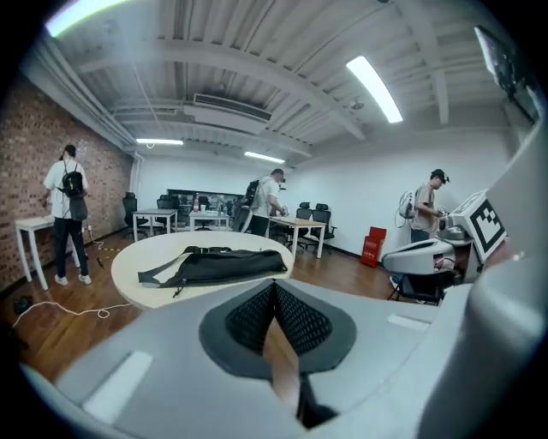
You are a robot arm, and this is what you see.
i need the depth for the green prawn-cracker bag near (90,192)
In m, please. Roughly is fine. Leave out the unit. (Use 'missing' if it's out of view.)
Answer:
missing
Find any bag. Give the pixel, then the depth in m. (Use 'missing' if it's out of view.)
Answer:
(213,264), 0.4 m
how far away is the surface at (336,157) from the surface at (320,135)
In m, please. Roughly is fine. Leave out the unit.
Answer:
0.7
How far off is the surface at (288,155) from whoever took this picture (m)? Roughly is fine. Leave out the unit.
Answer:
4.7
